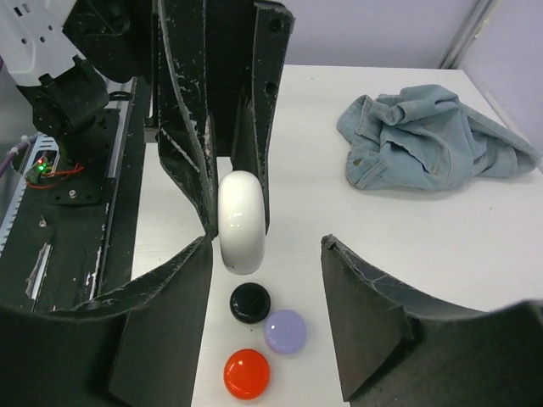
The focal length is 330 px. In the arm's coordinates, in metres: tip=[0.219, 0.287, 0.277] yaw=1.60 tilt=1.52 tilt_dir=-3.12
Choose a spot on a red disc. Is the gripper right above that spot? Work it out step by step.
Red disc: pixel (246, 368)
Where the gripper would land: (267, 241)
Gap right in the image ≈ 0.010 m (measured in the arm's xy plane; from this camera angle, the point appears left of the landing spot)
Gap up in the image ≈ -0.009 m
Image right, in the arm's axes = (cos(yaw), sin(yaw)) = (cos(1.60), sin(1.60)) = (-0.029, 1.000)
Image up, in the arm's axes = (-sin(yaw), cos(yaw)) = (-1.000, -0.029)
Move = gap right × image right + gap up × image up = 0.010 × (-0.029, 1.000) + (-0.009) × (-1.000, -0.029) = (0.009, 0.010) m
Target = tip + move = (0.219, 0.287) + (0.009, 0.010) = (0.228, 0.297) m
Length of the move = √(0.009² + 0.010²) = 0.013 m
Lined up (within 0.02 m)? 0.013 < 0.02, so yes
